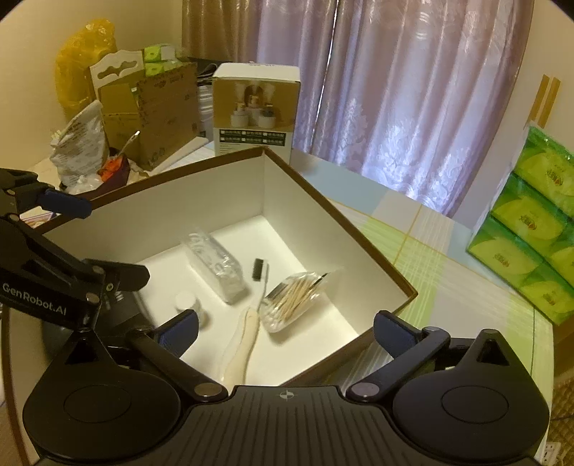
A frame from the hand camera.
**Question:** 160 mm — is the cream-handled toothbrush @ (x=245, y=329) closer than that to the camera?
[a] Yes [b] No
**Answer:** b

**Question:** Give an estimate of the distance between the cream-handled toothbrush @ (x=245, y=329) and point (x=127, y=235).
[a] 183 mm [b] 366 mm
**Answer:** a

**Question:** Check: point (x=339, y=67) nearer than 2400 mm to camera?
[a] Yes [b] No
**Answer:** a

